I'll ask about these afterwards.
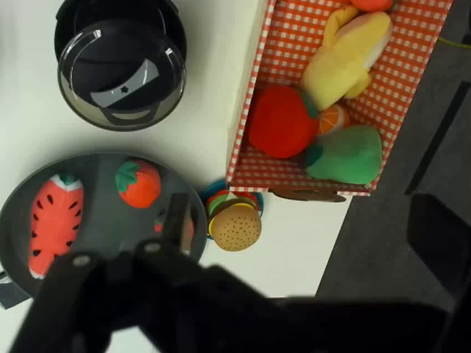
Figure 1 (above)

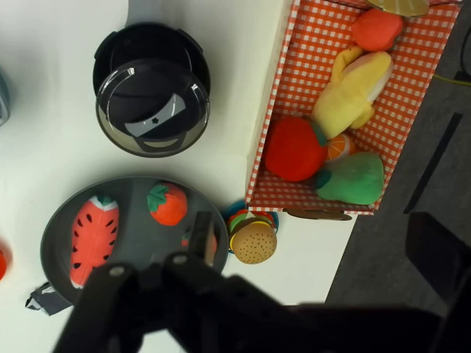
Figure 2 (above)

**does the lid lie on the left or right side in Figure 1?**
left

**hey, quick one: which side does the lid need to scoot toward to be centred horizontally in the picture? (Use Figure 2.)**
right

